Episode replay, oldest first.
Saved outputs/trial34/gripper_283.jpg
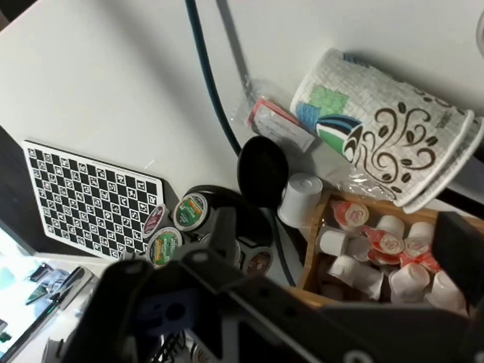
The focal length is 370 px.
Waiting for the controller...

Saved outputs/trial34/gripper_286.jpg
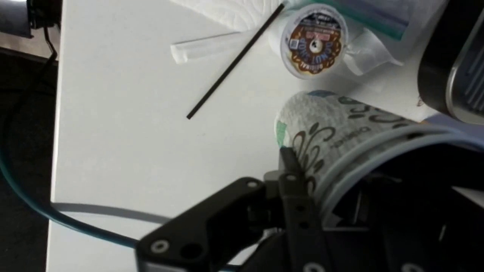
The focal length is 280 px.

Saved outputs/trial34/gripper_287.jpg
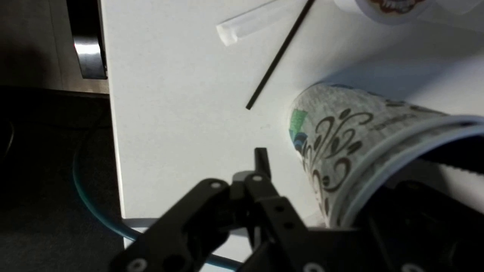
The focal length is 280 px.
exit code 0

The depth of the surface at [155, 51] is 18.2 centimeters.
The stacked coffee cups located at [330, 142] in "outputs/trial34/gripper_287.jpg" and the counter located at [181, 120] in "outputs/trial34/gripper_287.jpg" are 11.6 centimeters apart.
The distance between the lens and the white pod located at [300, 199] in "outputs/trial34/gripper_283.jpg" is 38.7 centimeters.
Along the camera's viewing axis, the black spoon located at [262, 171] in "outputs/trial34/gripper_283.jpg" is 39.2 centimeters out.
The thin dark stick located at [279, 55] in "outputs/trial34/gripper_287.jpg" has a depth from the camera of 19.2 centimeters.
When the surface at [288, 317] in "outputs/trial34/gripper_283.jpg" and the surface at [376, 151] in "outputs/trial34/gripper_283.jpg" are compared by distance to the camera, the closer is the surface at [288, 317] in "outputs/trial34/gripper_283.jpg".
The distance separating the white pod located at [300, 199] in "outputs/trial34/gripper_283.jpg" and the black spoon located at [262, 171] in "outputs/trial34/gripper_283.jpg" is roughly 5.0 centimeters.
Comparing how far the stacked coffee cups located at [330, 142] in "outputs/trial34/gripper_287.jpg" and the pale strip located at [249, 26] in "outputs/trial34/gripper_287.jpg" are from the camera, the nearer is the stacked coffee cups.
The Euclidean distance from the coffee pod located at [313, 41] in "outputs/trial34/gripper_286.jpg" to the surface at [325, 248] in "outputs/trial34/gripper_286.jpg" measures 14.6 centimeters.
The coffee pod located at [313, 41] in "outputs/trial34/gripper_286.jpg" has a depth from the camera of 18.7 centimeters.
